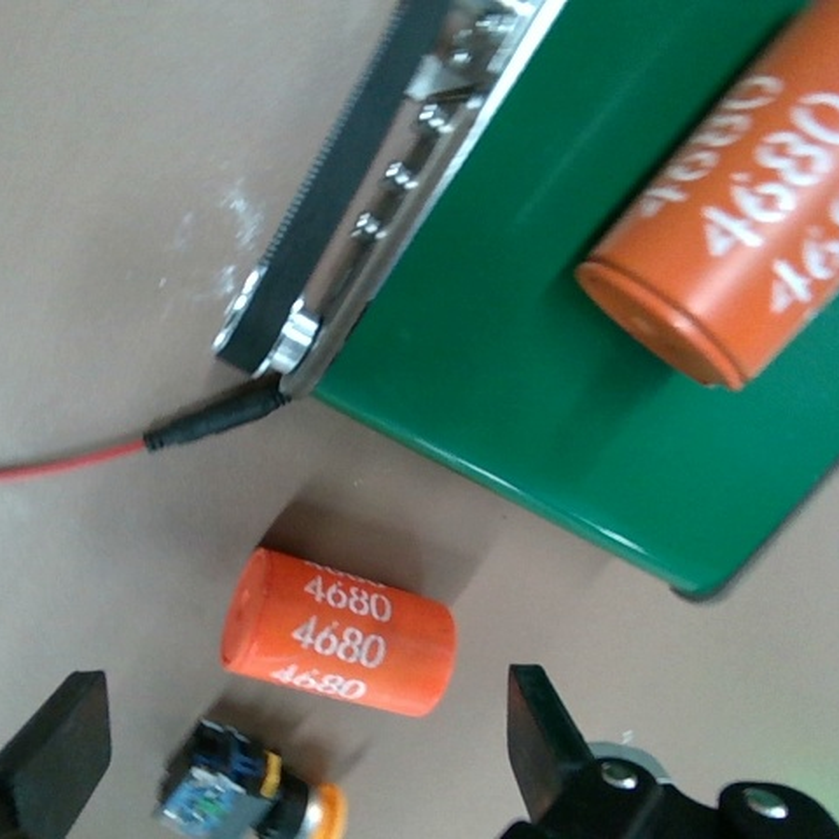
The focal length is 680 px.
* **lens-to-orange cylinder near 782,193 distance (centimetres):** 14.2
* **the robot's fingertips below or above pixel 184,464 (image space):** below
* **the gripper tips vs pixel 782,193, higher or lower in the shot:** lower
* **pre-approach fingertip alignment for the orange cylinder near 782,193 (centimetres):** right by 10.1, up by 11.3
